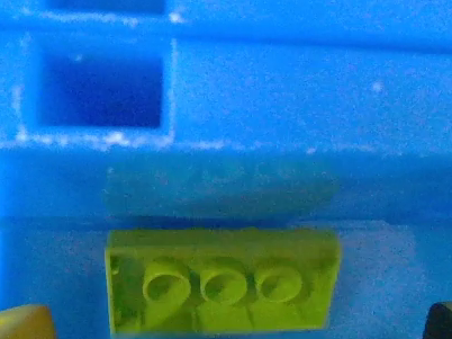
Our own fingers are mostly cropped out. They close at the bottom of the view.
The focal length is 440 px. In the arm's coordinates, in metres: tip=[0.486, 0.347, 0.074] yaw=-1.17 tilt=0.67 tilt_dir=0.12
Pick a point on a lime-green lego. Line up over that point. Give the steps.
Lime-green lego: at (177, 280)
Spot straight below the gripper: (217, 309)
Gap right in the picture ≈ -0.012 m
Gap up in the picture ≈ 0.008 m
Picture right, in the arm's axes = (cos(yaw), sin(yaw)) = (cos(-1.17), sin(-1.17)) = (0.390, -0.921)
Picture up, in the arm's axes = (-sin(yaw), cos(yaw)) = (0.921, 0.390)
Move = gap right · picture right + gap up · picture up = -0.012 · (0.390, -0.921) + 0.008 · (0.921, 0.390) = (0.003, 0.014) m
Goal = tip + move = (0.486, 0.347) + (0.003, 0.014) = (0.489, 0.361) m
Distance to move = √(0.003² + 0.014²) = 0.014 m
Lined up before moving (within 0.02 m)? 0.014 < 0.02, so yes
